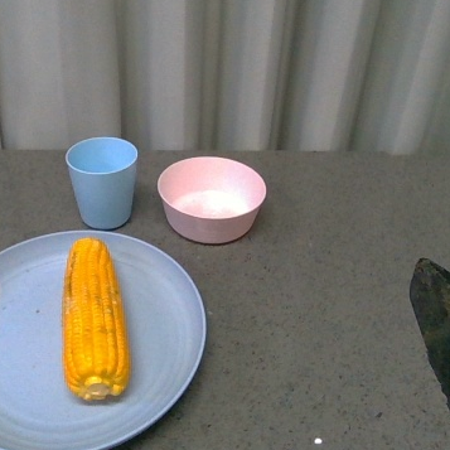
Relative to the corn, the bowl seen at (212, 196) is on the right in the image.
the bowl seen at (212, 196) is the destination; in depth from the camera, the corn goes farther
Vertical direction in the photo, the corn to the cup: up.
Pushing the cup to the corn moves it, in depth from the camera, closer
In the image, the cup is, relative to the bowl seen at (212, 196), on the left.
